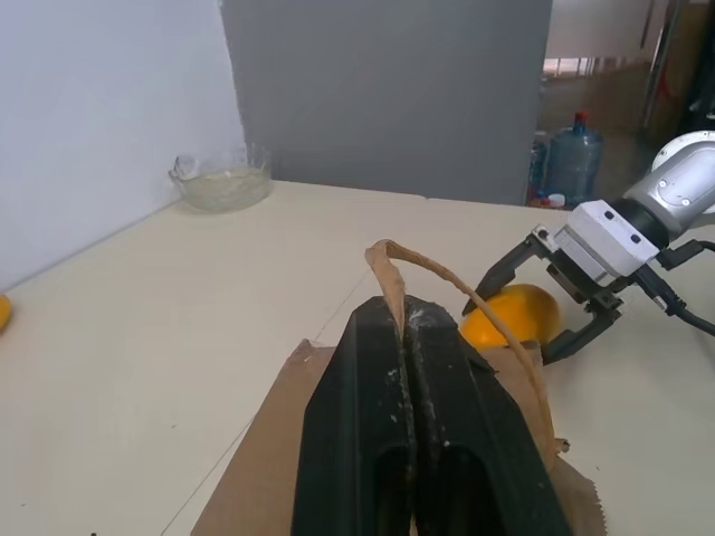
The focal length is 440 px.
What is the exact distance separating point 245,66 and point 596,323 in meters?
0.734

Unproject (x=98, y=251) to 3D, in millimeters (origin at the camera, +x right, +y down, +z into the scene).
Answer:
(-367, -27, 621)

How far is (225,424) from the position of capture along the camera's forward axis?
1.113ft

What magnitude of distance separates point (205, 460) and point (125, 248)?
1.360 ft

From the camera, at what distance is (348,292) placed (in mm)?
478

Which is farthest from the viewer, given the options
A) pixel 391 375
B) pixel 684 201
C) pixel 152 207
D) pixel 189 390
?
pixel 152 207

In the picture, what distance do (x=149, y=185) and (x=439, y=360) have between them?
0.734m

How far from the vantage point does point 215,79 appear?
776 millimetres

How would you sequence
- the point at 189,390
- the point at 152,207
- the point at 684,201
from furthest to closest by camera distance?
the point at 152,207 → the point at 189,390 → the point at 684,201

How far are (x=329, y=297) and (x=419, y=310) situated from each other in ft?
1.293

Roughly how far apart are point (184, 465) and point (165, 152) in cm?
55.6

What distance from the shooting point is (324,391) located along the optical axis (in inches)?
2.63

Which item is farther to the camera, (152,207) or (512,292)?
(152,207)

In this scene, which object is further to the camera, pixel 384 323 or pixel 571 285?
pixel 571 285

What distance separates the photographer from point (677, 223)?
0.268 m

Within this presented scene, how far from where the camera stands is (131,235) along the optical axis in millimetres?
659

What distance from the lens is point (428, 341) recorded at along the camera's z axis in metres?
0.073

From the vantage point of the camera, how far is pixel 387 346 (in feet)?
0.235

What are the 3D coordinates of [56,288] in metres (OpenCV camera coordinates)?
(-0.372, 0.022, 0.541)

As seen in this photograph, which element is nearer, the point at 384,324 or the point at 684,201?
the point at 384,324

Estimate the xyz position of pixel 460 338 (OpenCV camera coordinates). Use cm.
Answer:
(1.8, 1.2, 7.6)

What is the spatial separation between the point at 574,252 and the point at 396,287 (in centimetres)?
23.8

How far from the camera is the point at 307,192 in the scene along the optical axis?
73.9cm
